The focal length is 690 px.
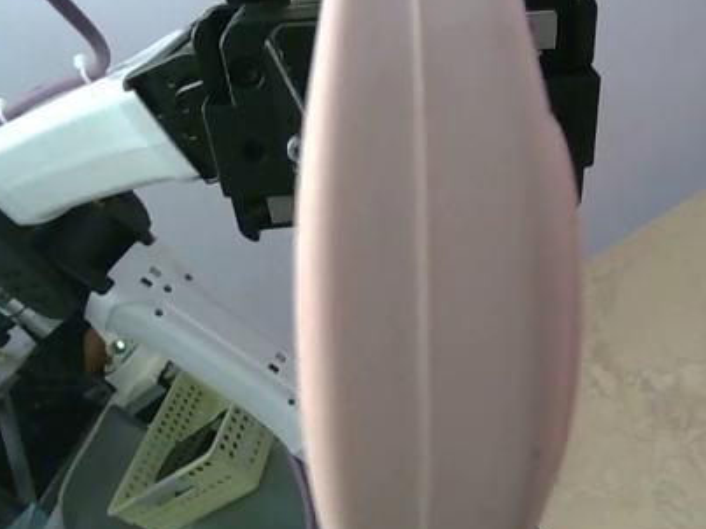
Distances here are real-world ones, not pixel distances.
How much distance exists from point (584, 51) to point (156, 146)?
214 mm

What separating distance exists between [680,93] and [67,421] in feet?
11.925

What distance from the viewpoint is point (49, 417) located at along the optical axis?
3642 millimetres

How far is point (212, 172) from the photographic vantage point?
12.64 inches

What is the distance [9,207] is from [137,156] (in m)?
0.136

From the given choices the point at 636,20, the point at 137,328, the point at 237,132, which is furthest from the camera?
the point at 636,20

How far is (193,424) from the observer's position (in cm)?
105.1

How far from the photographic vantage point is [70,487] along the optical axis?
1.021m

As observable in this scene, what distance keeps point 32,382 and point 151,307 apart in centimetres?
350.5

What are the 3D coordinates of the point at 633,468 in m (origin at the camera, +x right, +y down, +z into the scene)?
(0.204, 0.149, 0.474)

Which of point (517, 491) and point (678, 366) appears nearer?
point (517, 491)

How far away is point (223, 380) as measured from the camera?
493 mm

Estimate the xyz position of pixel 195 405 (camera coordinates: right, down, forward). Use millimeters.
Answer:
(-239, 216, 1069)

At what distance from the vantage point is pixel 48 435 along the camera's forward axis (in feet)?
11.914

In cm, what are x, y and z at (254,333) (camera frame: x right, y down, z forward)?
(-6.9, 5.0, 50.2)

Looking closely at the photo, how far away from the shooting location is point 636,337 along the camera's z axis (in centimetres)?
57.2

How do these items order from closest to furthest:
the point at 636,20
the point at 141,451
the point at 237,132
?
the point at 237,132 < the point at 636,20 < the point at 141,451

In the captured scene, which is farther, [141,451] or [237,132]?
[141,451]

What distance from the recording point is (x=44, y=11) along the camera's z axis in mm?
720

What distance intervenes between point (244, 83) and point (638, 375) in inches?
18.42

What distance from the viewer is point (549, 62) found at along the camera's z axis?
18.6cm

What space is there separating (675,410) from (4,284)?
1.565ft

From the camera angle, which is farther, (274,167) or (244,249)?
(244,249)
